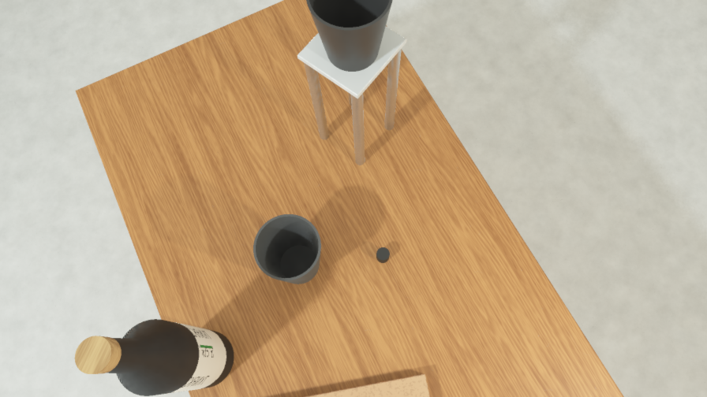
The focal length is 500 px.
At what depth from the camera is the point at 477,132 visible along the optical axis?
1.564 m

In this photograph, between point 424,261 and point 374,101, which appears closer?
point 424,261

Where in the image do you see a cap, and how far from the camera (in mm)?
[383,254], 712 mm

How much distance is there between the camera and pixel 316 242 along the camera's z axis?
2.182 ft

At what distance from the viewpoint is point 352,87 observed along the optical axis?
0.570m

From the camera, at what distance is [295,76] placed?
0.832 m

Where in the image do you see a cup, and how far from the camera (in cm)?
[350,41], 50.5 cm

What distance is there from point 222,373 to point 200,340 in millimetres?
110

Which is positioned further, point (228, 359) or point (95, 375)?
point (95, 375)

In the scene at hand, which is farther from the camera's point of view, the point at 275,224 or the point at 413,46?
the point at 413,46

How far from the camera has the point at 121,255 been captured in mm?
1476

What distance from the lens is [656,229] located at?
1451 millimetres

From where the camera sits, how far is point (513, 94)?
1601 mm

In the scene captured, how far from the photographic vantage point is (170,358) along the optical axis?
1.632 feet

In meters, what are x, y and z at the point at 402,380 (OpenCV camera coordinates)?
(0.064, 0.237, 0.657)

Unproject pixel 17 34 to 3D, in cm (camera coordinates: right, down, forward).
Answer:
(-115.6, -56.6, 173.4)

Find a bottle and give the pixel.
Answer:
(159, 358)

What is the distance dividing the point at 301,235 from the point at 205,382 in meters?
0.221

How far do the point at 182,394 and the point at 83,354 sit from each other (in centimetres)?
104.8

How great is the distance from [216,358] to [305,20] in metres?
0.567
